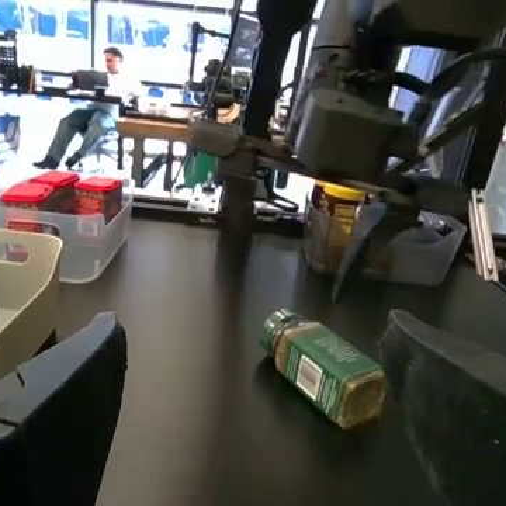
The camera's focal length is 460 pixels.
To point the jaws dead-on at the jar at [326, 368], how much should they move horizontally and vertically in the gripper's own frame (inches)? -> right 3.0 in, down 5.4 in
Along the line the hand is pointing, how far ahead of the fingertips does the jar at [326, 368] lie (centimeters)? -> roughly 19.2 cm
